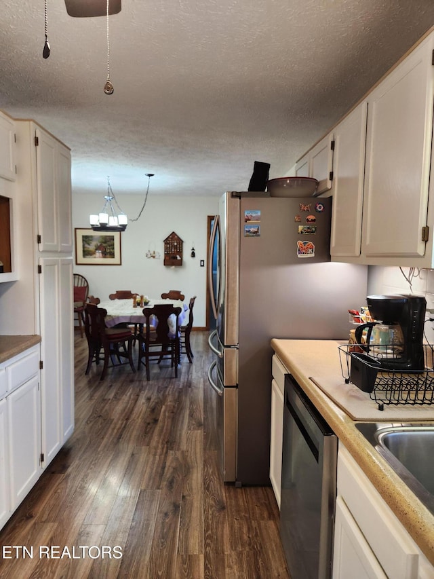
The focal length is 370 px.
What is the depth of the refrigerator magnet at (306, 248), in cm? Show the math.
Edge pixels: (296, 249), (315, 249)
Real size ≈ 11.1 cm
Size in pixels = 315 − 296 = 19 px
Depth = focal length × real size ÷ size in pixels = 370 × 11.1 ÷ 19 = 216.2 cm
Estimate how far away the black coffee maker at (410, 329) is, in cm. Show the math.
Edge pixels: (396, 294), (396, 369)
Real size ≈ 30.6 cm
Size in pixels = 369 − 294 = 75 px
Depth = focal length × real size ÷ size in pixels = 370 × 30.6 ÷ 75 = 151.0 cm
